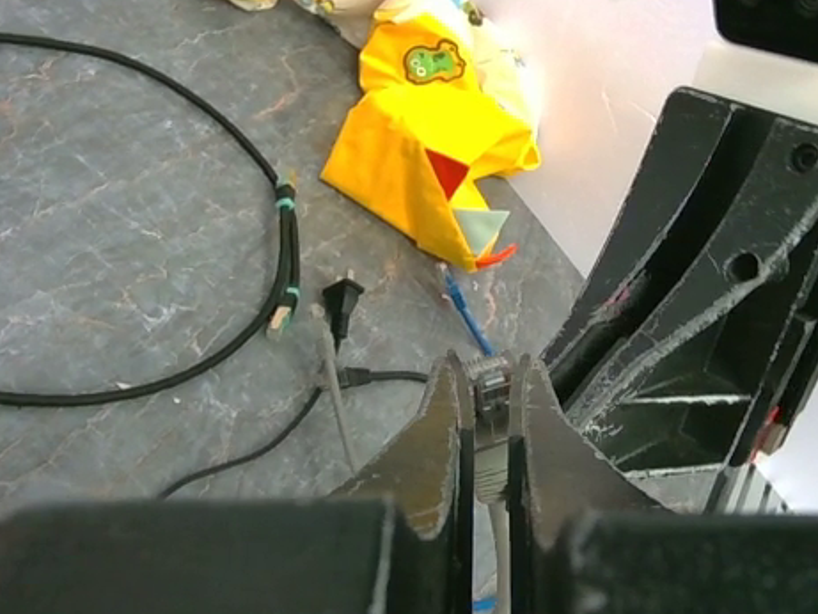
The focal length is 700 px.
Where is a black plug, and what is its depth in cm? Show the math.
Pixel: (339, 295)
Endpoints: (330, 327), (348, 277)
Size in the image = sqrt((348 - 330)**2 + (327 - 277)**2) = 53 px
Real size ~ 3.8 cm
Distance = focal length * real size / size in the image = 700 * 3.8 / 53 = 50.2 cm
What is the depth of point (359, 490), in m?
0.079
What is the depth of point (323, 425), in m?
0.454
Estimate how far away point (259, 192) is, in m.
0.533
